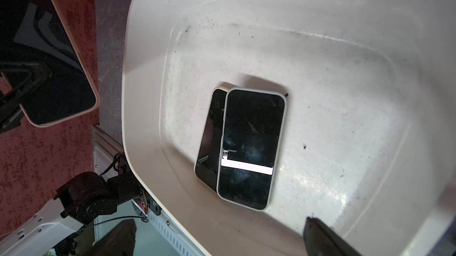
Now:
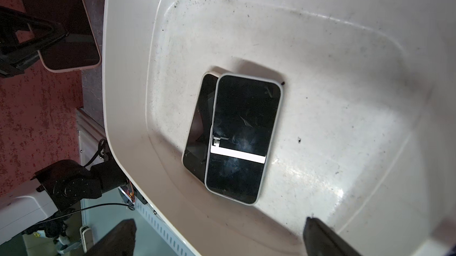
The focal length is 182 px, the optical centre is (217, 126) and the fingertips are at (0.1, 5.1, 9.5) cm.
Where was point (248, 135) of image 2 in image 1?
[256, 143]
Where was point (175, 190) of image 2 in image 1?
[189, 199]
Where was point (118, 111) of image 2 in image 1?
[135, 126]
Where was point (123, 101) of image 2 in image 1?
[140, 117]
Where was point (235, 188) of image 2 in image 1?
[245, 194]
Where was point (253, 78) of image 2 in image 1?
[259, 91]
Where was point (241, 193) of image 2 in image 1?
[251, 200]
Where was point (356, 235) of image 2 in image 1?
[363, 235]
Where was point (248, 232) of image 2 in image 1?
[259, 237]
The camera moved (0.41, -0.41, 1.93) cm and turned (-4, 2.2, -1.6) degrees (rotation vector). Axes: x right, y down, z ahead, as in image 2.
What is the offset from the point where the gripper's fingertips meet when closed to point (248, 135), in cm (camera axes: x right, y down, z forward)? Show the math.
In image 1: (256, 143)
Lens distortion: small
Without the rotation = (256, 143) rotated by (4, -2.2, 1.6) degrees = (248, 131)
Shift in y = 131 - 135 = -4 px, too small to triangulate
Estimated depth ≈ 21.3 cm
Right of the camera ≈ 3.7 cm
Down from the camera ≈ 0.9 cm
From the fingertips = (right, down, depth) - fingertips = (3.7, 0.9, 21.3) - (0.1, 5.1, 9.5) = (3.6, -4.2, 11.8) cm
Between the fingers? no
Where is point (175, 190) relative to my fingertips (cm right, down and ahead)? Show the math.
In image 1: (189, 199)
Lens distortion: small
Without the rotation = (189, 199) rotated by (4, -2.2, 1.6) degrees = (181, 184)
Shift in x = 181 - 175 = 6 px, too small to triangulate
Estimated depth ≈ 27.4 cm
Right of the camera ≈ -6.3 cm
Down from the camera ≈ 8.9 cm
From the fingertips = (right, down, depth) - fingertips = (-6.3, 8.9, 27.4) - (0.1, 5.1, 9.5) = (-6.4, 3.8, 17.9) cm
Between the fingers? no
